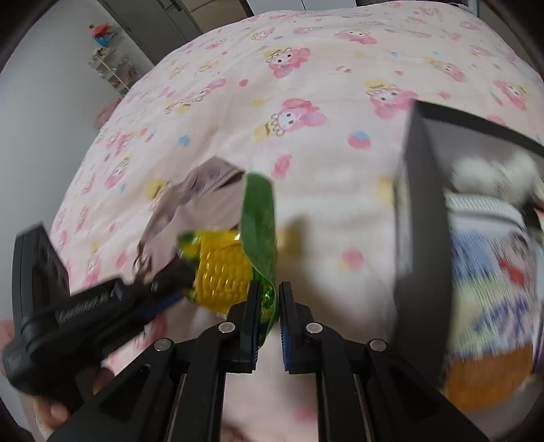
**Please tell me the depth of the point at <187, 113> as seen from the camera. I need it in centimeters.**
approximately 28.9 cm

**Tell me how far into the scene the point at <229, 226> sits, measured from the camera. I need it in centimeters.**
approximately 21.9 cm

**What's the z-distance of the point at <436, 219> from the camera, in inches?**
approximately 3.4 in

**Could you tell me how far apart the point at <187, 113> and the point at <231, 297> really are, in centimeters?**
approximately 30.6 cm

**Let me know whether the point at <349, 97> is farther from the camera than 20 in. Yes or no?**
no

